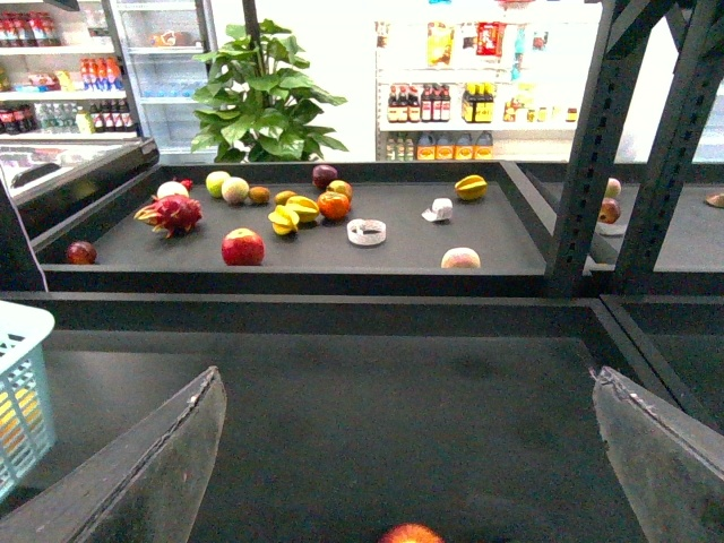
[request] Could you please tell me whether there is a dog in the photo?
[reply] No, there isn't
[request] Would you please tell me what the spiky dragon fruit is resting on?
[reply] The dragon fruit is on the dark display counter.
[request] Checking: how far is the basket at (x=17, y=386) from my camera right now? Answer in centimeters. Leave out the unit.
[reply] 47.6
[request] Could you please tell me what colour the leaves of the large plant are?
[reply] Green
[request] Which is at a greater distance from the camera, pixel (x=46, y=255) or pixel (x=253, y=203)?
[reply] pixel (x=253, y=203)
